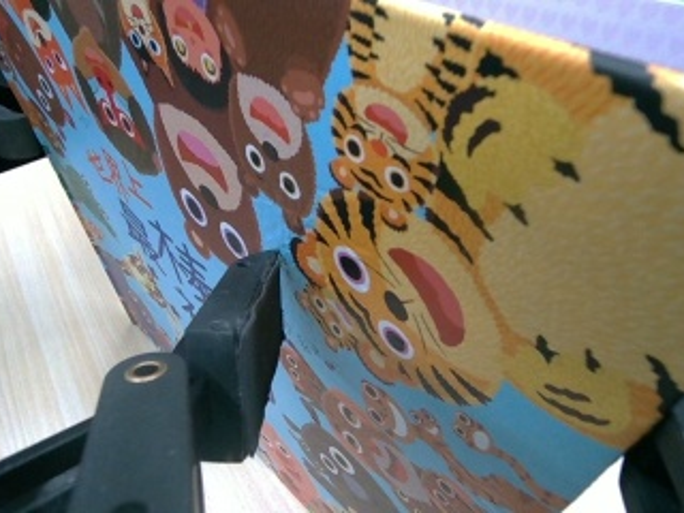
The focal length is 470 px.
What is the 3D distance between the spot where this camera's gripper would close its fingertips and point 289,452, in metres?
0.130

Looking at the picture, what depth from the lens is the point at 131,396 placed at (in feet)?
0.199

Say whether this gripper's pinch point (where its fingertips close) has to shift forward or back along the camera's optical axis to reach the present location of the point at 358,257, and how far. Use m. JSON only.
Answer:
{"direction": "back", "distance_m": 0.032}

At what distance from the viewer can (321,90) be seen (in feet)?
0.214

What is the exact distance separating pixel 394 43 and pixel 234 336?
47 millimetres

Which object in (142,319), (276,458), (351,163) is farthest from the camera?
(142,319)

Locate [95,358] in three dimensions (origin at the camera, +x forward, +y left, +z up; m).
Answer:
(0.322, 0.170, -0.070)

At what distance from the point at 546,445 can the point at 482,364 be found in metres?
0.016

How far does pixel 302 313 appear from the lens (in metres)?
0.110

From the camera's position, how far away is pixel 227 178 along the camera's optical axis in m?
0.100

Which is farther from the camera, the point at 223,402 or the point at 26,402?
the point at 26,402

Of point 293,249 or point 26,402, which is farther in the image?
point 26,402

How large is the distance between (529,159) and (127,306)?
31.3 cm

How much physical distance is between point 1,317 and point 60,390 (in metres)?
0.093

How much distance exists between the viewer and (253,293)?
0.083 m

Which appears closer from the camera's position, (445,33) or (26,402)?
(445,33)

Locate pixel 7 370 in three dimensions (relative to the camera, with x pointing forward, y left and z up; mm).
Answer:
(317, 227, -78)

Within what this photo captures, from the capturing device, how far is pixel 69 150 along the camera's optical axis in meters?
0.207

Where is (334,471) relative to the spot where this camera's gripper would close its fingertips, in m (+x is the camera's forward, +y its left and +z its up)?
(0.064, 0.014, -0.075)

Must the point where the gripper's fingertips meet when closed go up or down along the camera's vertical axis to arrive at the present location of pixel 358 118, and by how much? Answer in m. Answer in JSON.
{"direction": "up", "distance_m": 0.025}

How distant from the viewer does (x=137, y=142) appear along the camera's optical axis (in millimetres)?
140

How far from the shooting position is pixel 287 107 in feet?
0.239

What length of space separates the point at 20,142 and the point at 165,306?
3.76 inches

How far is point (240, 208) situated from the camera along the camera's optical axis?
10.4 cm

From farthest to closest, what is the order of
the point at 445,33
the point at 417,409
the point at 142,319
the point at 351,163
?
the point at 142,319 → the point at 417,409 → the point at 351,163 → the point at 445,33

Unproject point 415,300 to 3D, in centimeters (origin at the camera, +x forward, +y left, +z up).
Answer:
(7.6, -1.2, -0.7)

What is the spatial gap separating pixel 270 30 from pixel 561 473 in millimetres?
81
